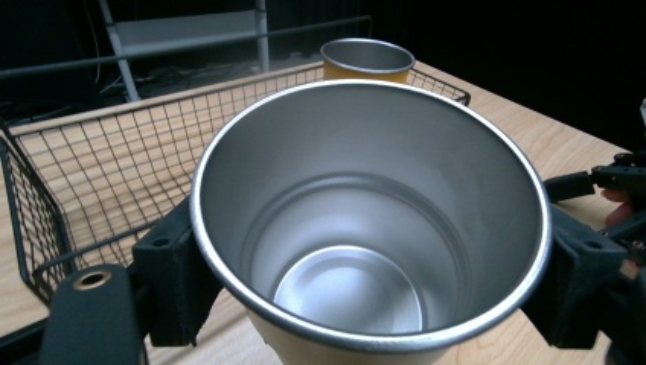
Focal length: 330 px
What's the depth to the steel cup at pixel 369,228 in mm? Leave out the unit.
122
How far off is the surface at 148,206 from whoever took this picture in mm? Leave out the unit.
294
Between the surface at 271,46 and the surface at 369,238, which is at greater depth?
surface at 271,46
how far is the steel cup at pixel 369,228 from the surface at 369,238 in real life
Measure in mm. Leave out the unit.
4
Can you estimate how far the surface at 148,206 is from the surface at 607,157 in mm? Leave out the unit.
522
In three-dimensional space, how far apart are the surface at 436,192 and the surface at 271,46 in mm? Leave out the unit.
2348
